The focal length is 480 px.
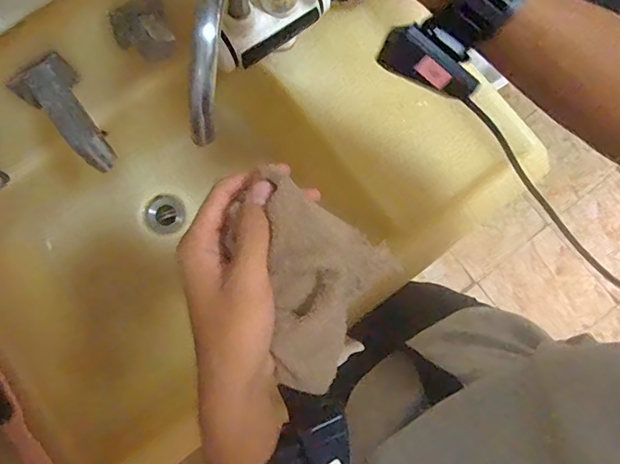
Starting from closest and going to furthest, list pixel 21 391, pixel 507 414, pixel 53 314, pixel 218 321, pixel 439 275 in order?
pixel 218 321 < pixel 507 414 < pixel 21 391 < pixel 53 314 < pixel 439 275

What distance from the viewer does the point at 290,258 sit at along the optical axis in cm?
27.8

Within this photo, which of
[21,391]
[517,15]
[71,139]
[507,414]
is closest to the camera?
[517,15]

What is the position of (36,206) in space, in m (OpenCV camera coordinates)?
(-0.397, -0.037, 0.668)

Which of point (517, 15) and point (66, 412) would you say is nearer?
point (517, 15)

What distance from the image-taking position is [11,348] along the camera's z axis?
59.1 centimetres

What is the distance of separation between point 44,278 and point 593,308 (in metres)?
1.441

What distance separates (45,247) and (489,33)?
25.07 inches

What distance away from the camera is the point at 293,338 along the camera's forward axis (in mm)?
300

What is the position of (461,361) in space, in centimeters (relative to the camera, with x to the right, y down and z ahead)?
(13.6, 11.7, 46.2)

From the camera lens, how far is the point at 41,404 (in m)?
0.594

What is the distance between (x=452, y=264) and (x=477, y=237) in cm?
12.9

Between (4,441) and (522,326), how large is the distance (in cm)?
57.5

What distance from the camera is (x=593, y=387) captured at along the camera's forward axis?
309 millimetres

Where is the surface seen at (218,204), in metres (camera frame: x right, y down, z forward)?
(-0.059, -0.018, 0.306)

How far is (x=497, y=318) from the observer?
0.528m

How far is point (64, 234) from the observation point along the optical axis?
0.700m

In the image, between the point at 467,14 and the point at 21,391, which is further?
the point at 21,391

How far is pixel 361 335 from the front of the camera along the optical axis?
749mm

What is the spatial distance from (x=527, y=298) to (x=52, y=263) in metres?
1.271

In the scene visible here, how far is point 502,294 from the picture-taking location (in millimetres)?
1451

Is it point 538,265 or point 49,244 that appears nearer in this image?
point 49,244

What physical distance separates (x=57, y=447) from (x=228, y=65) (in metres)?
0.514
